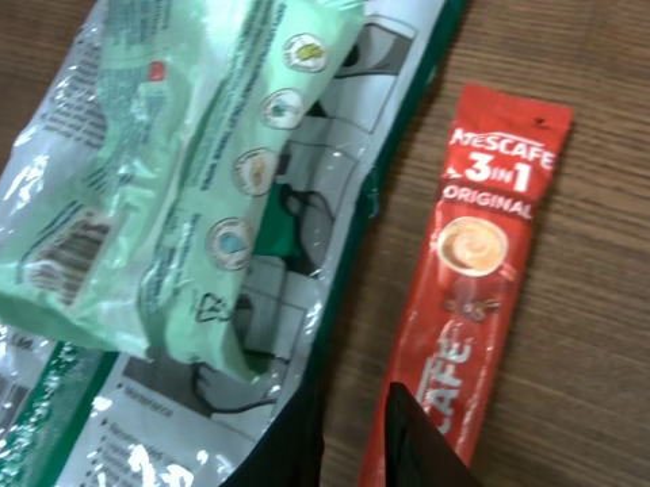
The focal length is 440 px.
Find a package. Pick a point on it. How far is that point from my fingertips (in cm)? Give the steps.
Where the fingertips would meet: pixel (352, 403), depth: about 9.5 cm
Package: pixel (509, 130), depth: about 12.9 cm
Ahead = object depth - fingertip depth = 12.9 - 9.5 = 3.4 cm
Right of the fingertips: about 4.6 cm
Down from the fingertips: about -6.8 cm
Straight-line distance = sqrt(ahead^2 + right^2 + down^2) = sqrt(3.4^2 + 4.6^2 + (-6.8)^2) = 8.9 cm
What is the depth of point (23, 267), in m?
0.116
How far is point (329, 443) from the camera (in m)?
0.127
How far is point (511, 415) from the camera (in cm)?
11.9
